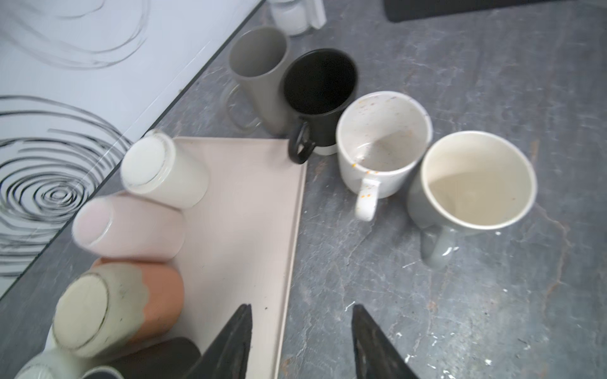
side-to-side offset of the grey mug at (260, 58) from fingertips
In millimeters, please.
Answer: From here, 52mm left.
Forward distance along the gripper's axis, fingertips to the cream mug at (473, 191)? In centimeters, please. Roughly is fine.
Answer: Approximately 14cm.
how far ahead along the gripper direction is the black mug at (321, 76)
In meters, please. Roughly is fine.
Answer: Around 0.25m to go.
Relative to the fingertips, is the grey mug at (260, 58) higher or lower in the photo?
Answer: In the photo, the grey mug at (260, 58) appears higher than the fingertips.
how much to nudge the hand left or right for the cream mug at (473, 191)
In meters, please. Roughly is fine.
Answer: About 0.19m right, I think.
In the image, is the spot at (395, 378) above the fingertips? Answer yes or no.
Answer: No.
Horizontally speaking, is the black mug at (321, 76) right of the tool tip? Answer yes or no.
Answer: yes
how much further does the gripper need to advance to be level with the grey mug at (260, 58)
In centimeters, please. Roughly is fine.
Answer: Roughly 27cm ahead of the tips.
